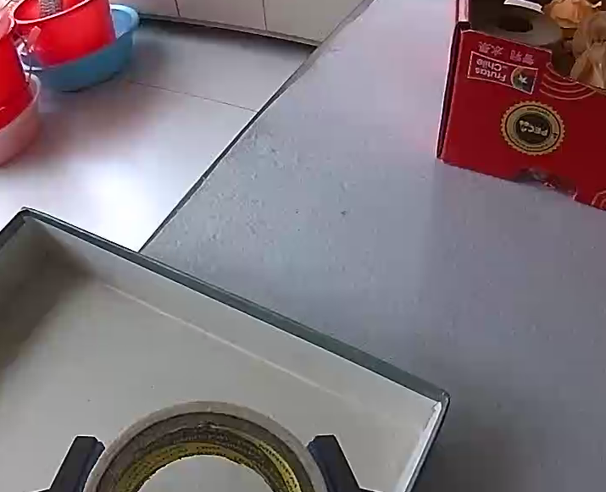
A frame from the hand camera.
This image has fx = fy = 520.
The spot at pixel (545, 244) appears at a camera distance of 26 cm.
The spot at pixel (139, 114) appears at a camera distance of 121 cm.
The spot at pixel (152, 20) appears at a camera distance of 151 cm.
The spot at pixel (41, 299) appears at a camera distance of 23 cm.
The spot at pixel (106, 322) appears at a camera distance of 22 cm.
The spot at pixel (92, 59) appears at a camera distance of 124 cm.
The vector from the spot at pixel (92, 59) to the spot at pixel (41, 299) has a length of 122 cm.
